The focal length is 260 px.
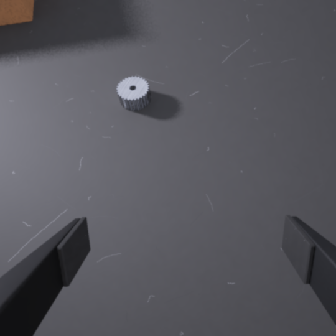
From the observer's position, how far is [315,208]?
16.6cm

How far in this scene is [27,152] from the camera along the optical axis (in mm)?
204

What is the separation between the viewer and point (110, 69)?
241mm

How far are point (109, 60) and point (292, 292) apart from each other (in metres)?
0.238

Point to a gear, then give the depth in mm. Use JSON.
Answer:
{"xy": [134, 93], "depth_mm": 208}

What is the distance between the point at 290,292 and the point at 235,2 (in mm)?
289

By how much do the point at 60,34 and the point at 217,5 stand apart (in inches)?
6.63

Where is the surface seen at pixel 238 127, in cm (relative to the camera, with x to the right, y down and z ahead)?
(5.6, -3.2, 20.1)

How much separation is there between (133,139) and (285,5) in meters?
0.230

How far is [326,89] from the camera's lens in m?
0.213

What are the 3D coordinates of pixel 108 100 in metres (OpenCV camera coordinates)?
(-0.050, -0.058, 0.224)

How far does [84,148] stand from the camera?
20.2cm

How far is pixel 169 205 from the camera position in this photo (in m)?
0.175

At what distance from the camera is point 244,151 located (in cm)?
19.0

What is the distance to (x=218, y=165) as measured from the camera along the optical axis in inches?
7.34
